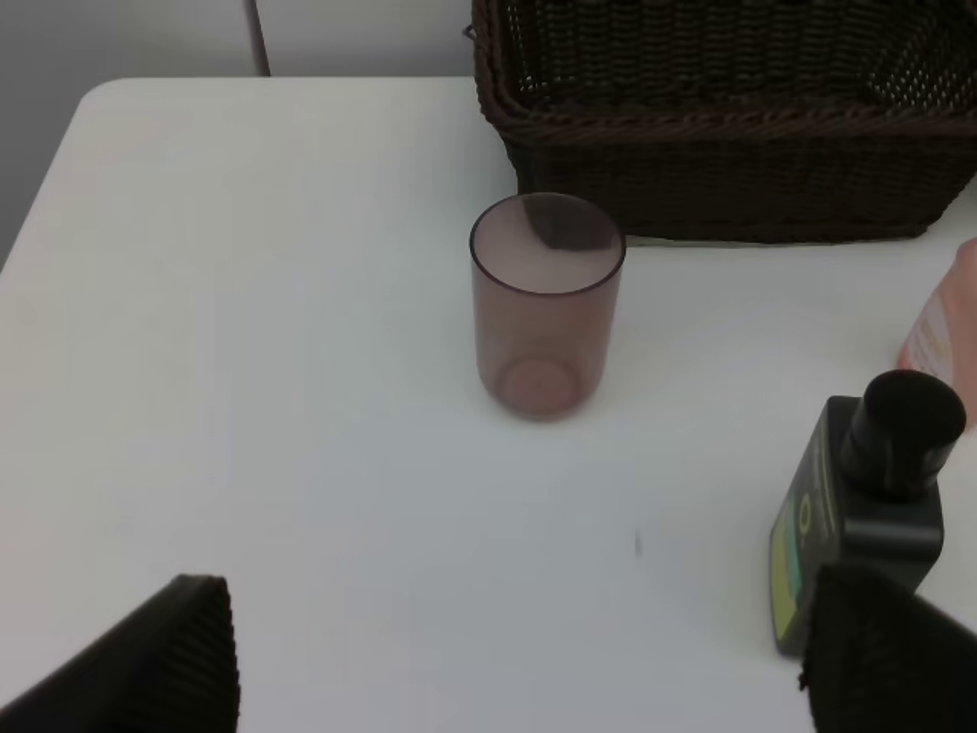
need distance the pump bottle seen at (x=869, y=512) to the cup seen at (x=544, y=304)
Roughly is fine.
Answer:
around 6 inches
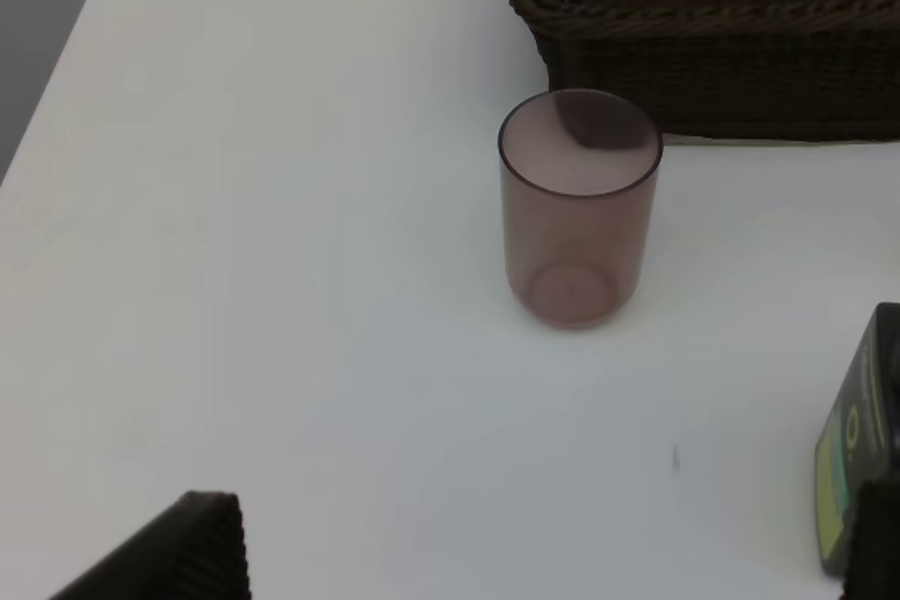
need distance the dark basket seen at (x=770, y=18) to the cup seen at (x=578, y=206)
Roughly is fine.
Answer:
around 6 inches
